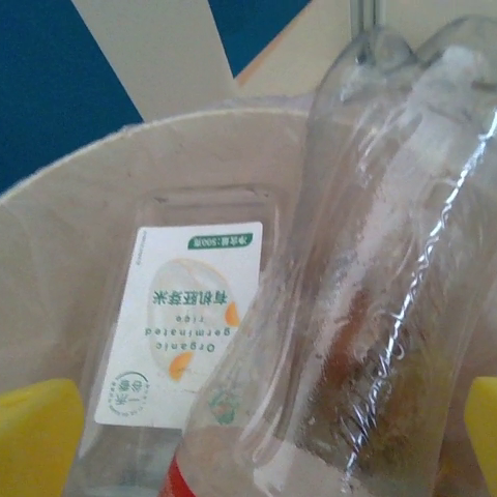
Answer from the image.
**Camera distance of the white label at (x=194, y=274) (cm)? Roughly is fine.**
17

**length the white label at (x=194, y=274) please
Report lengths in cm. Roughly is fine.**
8

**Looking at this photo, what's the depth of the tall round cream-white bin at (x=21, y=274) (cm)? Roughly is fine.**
20

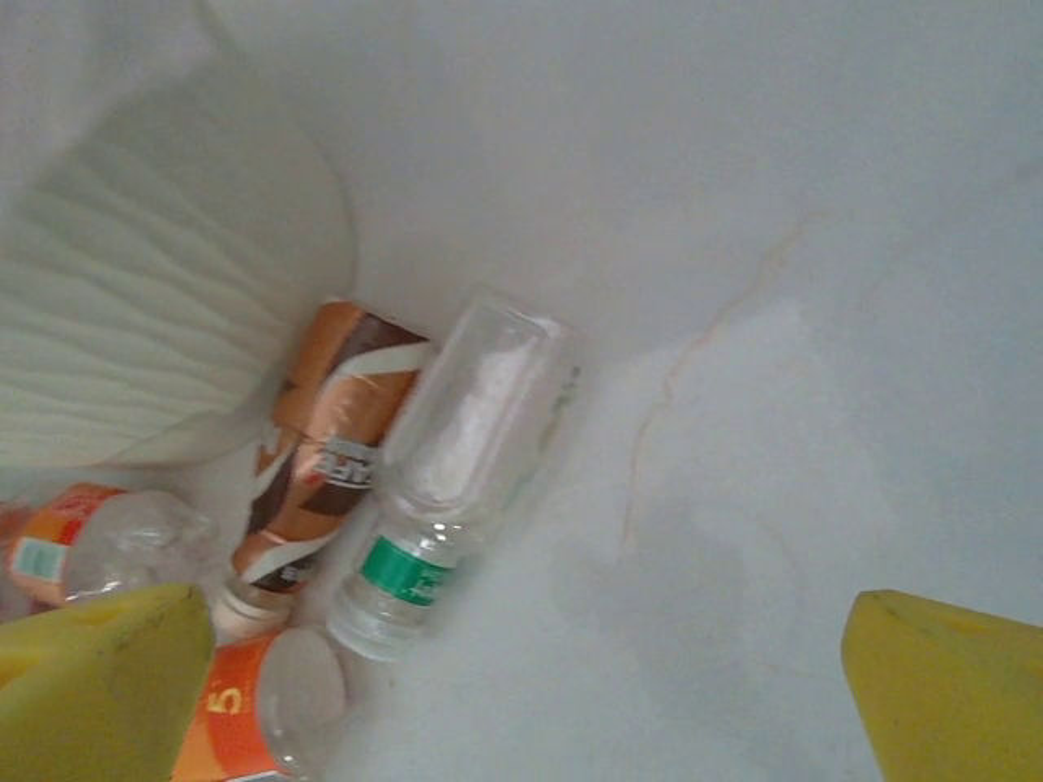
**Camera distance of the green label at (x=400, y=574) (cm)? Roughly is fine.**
26

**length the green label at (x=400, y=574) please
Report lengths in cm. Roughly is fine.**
3

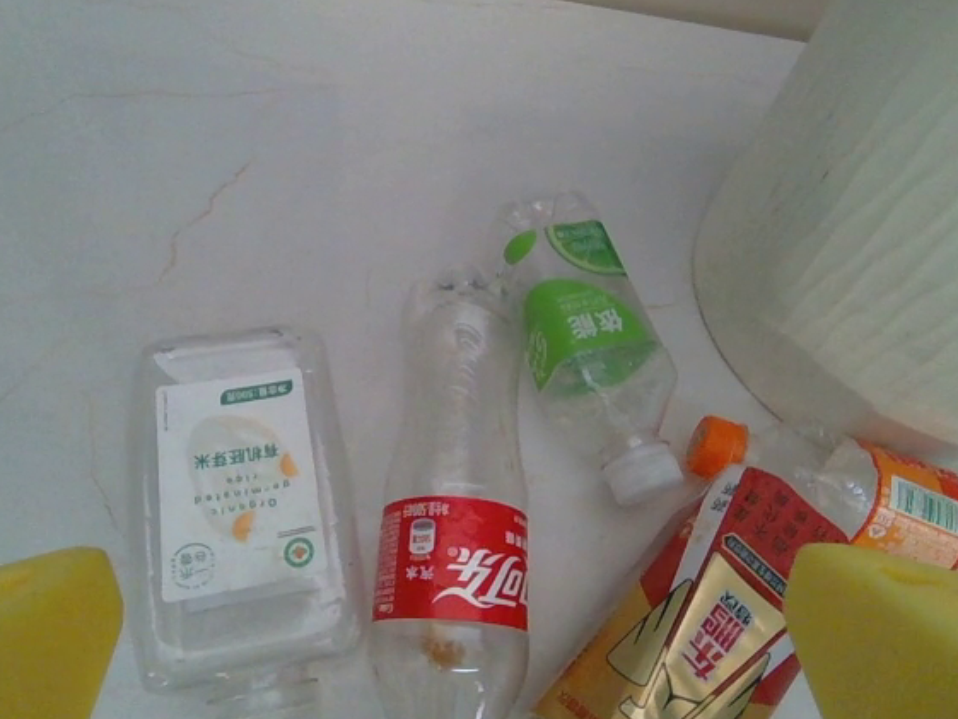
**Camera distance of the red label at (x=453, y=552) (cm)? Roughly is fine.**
25

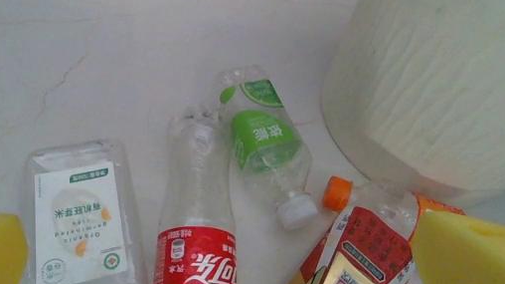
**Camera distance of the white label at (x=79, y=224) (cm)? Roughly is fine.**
29

